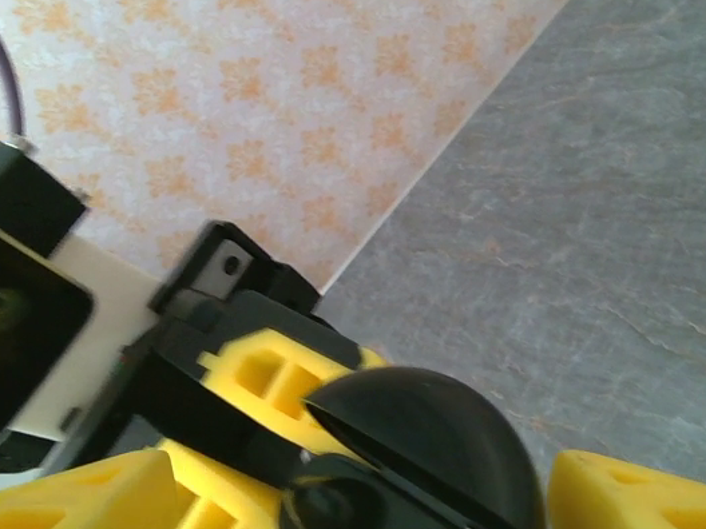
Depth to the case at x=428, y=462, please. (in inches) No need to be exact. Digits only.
3
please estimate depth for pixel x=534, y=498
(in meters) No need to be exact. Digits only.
0.07
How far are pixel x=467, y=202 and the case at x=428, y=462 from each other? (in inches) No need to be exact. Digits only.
20
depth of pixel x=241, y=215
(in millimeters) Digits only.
673
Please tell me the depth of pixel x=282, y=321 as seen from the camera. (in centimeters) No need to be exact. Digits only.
12
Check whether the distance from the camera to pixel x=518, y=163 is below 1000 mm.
Yep.
